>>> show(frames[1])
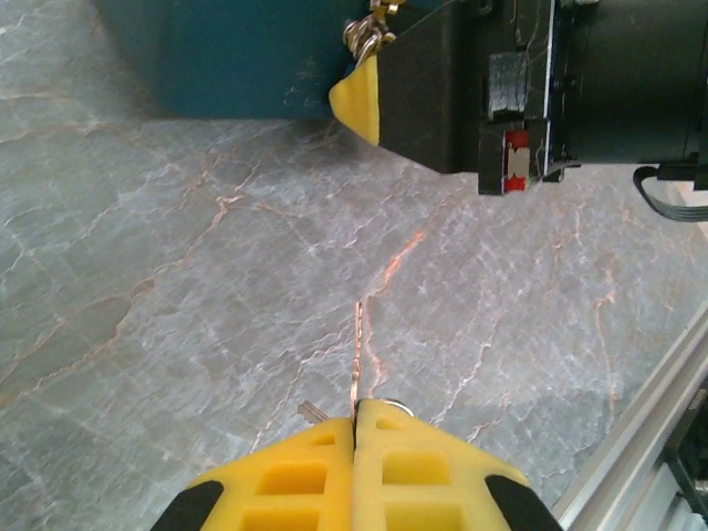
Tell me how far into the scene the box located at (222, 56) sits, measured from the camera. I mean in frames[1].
about 0.189m

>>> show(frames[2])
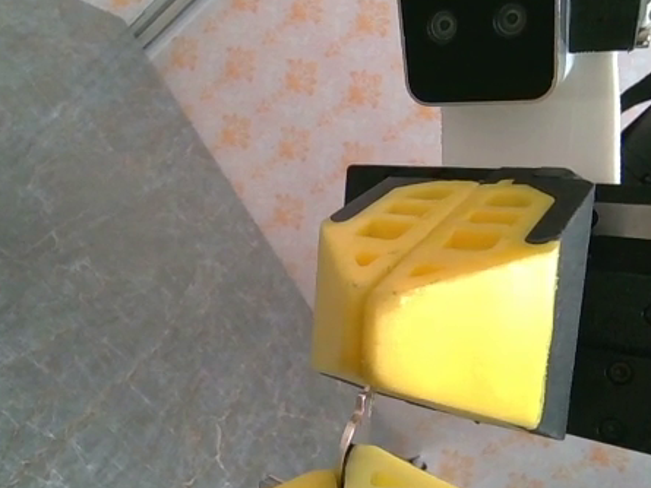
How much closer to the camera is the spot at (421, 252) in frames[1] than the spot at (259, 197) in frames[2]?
0.558m

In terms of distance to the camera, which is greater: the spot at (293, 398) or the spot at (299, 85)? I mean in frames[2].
the spot at (299, 85)

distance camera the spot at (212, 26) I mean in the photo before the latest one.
about 0.177m

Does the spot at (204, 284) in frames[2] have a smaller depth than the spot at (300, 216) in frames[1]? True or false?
false

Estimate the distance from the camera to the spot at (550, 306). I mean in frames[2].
about 0.099m

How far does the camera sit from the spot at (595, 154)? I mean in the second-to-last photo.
about 0.146m

